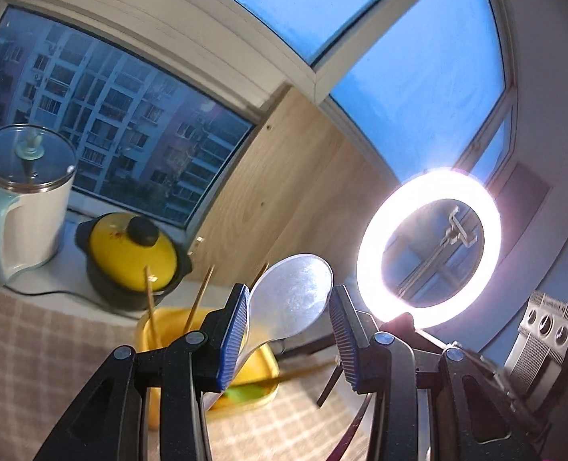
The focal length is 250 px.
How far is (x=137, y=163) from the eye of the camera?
406 mm

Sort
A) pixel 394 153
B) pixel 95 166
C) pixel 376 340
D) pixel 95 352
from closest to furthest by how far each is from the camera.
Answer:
pixel 376 340 → pixel 95 352 → pixel 95 166 → pixel 394 153

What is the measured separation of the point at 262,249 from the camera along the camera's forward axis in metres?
0.532

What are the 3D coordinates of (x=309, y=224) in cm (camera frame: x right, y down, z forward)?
(5.8, -1.3, 56.7)

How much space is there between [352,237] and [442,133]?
1.930ft

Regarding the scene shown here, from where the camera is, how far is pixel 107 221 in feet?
0.979

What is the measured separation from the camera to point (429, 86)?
1.936 ft

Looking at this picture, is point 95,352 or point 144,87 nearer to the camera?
point 95,352

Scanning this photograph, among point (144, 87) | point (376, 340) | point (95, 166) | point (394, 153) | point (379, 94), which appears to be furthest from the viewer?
point (394, 153)

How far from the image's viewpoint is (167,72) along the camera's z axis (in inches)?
12.72

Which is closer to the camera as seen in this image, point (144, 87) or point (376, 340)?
point (376, 340)

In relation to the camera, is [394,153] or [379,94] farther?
[394,153]

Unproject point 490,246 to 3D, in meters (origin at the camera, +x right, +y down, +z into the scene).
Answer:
(0.333, 0.026, 0.296)

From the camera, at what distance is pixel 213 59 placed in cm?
29.7

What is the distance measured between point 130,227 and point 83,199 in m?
0.205

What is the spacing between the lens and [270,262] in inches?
22.37

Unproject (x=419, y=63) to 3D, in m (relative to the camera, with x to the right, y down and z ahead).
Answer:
(0.392, -0.486, 0.517)

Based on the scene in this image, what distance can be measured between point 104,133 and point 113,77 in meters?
0.105

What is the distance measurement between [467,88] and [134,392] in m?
1.170

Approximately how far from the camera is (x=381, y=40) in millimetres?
430

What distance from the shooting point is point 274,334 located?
0.113 meters

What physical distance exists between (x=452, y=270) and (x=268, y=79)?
167.5cm

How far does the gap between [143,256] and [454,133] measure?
113.8 centimetres
